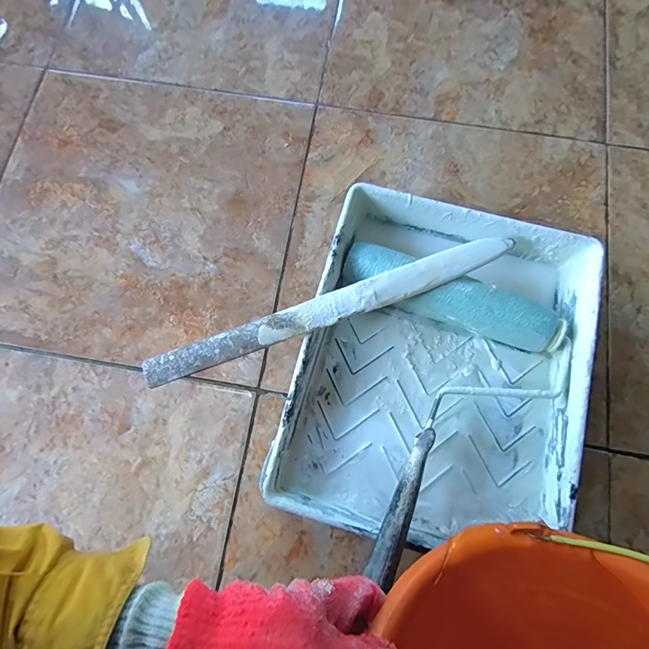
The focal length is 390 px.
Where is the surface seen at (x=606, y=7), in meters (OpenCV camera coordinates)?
(0.426, -0.478, 0.585)

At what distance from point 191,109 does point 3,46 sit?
1.037 feet

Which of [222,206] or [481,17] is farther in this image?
[481,17]

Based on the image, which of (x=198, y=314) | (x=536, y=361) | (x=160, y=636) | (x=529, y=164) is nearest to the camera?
(x=160, y=636)

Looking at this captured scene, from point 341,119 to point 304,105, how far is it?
58mm

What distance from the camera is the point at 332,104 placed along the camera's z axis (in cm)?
54.7

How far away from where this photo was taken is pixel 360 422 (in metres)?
0.41

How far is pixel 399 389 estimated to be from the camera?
0.42 metres

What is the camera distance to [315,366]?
42.5 centimetres

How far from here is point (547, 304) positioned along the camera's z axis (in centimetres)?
45.5

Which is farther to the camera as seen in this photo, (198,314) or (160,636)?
(198,314)

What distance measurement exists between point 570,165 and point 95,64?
0.69m

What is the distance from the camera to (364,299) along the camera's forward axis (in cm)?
39.4

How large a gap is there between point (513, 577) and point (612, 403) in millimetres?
251

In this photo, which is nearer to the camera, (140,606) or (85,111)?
(140,606)

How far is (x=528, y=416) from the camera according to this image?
0.41 m

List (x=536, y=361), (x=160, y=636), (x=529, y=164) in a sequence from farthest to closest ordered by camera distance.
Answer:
(x=529, y=164) → (x=536, y=361) → (x=160, y=636)

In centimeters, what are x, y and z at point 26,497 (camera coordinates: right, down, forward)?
(-32.8, 19.0, 42.7)

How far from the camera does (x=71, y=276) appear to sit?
48.9 centimetres

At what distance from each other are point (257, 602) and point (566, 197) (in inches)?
22.14

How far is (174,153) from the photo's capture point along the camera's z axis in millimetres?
530

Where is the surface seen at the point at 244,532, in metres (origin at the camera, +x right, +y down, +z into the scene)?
(-0.086, 0.224, 0.417)

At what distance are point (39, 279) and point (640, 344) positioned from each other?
743 mm
